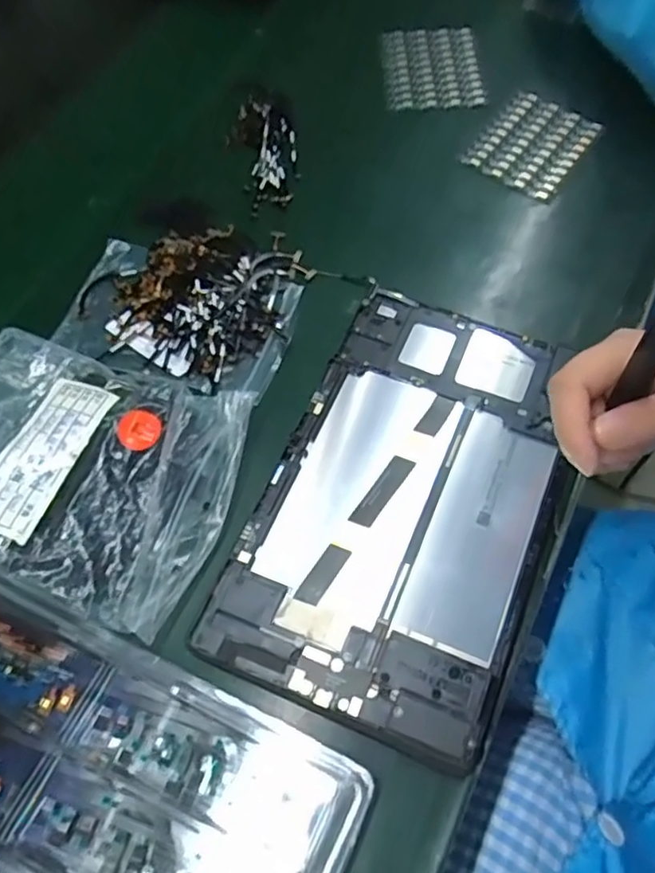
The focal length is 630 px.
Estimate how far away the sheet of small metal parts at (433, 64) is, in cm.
53.0
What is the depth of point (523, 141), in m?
0.487
